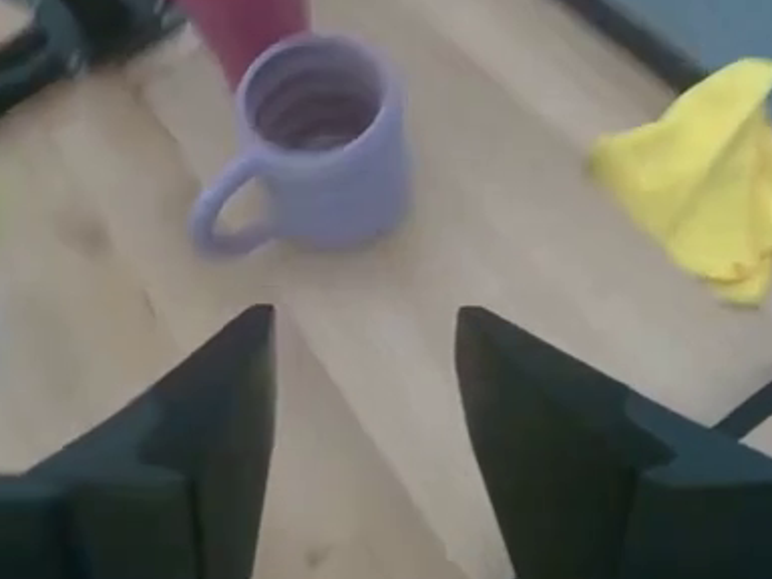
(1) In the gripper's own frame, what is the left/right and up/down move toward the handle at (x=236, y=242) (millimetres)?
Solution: The gripper should go 57 millimetres to the left and 78 millimetres down.
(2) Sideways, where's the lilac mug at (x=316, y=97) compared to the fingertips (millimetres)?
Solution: Best guess: 13 millimetres to the left.
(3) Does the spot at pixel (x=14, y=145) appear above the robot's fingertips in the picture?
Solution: Yes.
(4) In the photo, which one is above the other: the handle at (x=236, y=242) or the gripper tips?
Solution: The handle at (x=236, y=242) appears above the gripper tips in the photo.
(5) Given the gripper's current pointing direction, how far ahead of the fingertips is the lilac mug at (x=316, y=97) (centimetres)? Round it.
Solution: Still 27 centimetres.
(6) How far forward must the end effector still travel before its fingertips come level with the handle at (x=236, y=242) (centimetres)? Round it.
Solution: About 25 centimetres along the axis.
